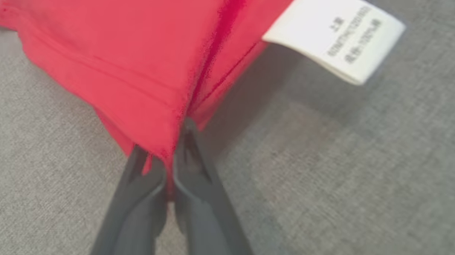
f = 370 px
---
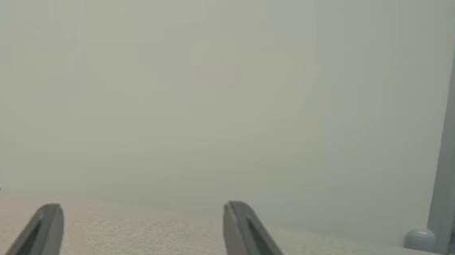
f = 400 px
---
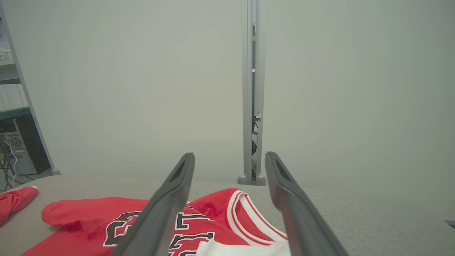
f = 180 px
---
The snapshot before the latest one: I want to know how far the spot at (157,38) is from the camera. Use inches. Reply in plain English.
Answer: The spot at (157,38) sits about 26 inches away.
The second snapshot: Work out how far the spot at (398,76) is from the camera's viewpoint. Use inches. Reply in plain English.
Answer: Roughly 23 inches from the viewpoint.
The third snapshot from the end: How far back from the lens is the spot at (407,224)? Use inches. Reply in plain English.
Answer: 5 inches.
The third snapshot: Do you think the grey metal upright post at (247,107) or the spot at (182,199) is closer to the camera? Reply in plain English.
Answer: The spot at (182,199) is nearer the lens.
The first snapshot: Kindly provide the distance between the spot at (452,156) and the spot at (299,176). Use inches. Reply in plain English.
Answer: Roughly 2 inches.
